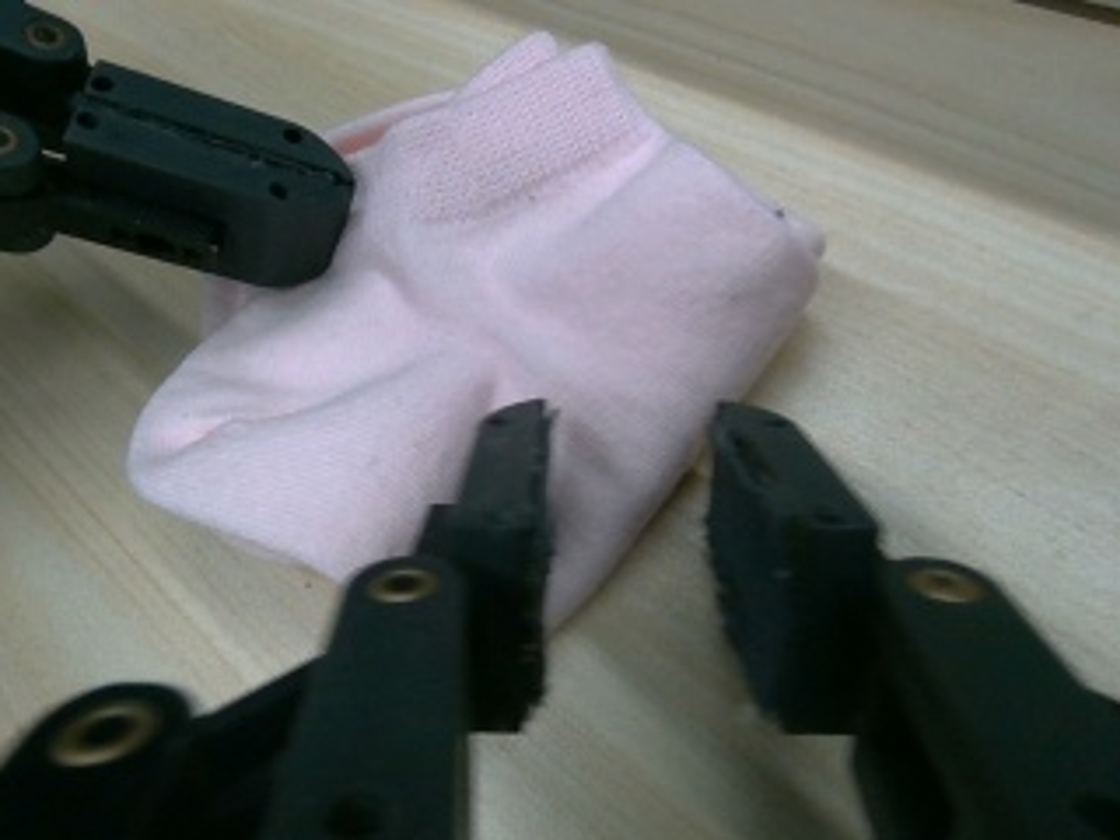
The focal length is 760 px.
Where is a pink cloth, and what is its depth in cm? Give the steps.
Position in the image: (568, 271)
Opposite edges: (312, 563), (646, 118)
Apparent size = √((646 - 312)² + (563 - 118)²) = 556 px
Actual size ≈ 7.1 cm
Depth = focal length · actual size / apparent size = 760 · 7.1 / 556 = 9.7 cm
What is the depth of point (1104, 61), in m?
0.131
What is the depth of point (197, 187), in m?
0.111
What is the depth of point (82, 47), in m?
0.112
